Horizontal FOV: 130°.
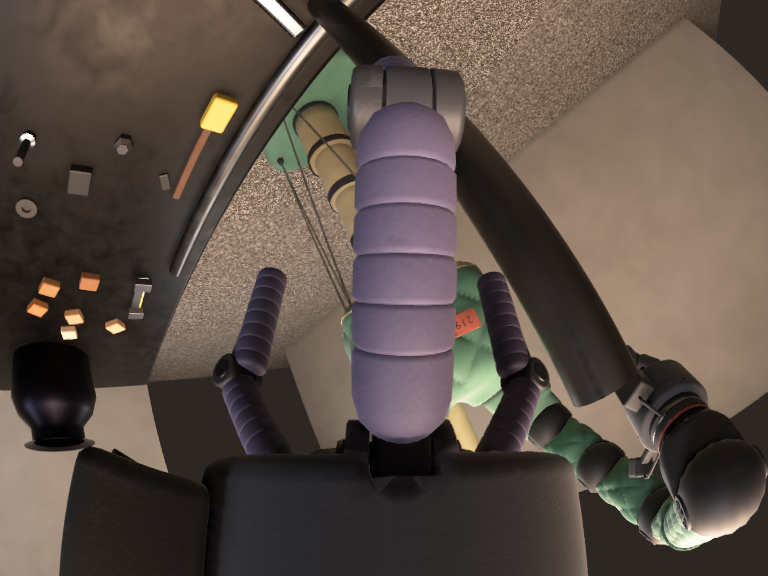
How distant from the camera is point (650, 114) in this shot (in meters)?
1.518

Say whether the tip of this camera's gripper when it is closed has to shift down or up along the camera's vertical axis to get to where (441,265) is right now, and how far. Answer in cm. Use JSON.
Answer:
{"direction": "down", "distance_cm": 2.1}

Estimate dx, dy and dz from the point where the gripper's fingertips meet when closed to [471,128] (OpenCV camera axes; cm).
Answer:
(5.4, -7.5, 6.0)

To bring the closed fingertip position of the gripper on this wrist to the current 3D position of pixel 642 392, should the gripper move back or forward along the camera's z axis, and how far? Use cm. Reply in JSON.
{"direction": "forward", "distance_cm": 10.6}

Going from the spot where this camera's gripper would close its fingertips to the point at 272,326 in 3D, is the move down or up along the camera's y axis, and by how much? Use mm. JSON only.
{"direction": "down", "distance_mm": 39}

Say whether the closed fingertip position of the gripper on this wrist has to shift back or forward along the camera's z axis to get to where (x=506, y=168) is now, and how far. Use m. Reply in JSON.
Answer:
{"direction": "forward", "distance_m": 0.048}

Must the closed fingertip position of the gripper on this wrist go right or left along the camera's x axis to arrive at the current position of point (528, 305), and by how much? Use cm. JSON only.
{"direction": "right", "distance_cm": 7.4}

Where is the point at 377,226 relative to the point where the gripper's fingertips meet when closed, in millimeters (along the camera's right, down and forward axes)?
(-1, 17, -90)

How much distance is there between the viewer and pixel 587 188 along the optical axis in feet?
6.062

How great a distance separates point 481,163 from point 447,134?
15.2cm

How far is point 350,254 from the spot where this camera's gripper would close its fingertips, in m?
2.434

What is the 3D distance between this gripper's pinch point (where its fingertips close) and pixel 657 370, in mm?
310

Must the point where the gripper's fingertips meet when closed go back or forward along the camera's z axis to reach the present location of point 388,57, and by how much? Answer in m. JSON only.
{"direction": "back", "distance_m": 0.053}

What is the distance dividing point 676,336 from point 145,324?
2.501m

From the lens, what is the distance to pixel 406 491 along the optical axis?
0.114 feet

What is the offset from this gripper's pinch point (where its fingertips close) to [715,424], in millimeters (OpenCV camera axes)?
(268, 134, 33)

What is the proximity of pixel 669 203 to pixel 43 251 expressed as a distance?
8.722 feet

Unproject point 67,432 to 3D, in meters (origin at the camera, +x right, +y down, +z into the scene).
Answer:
(-0.851, 0.388, 0.563)

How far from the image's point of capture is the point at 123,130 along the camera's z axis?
346mm

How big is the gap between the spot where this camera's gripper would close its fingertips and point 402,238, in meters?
0.092
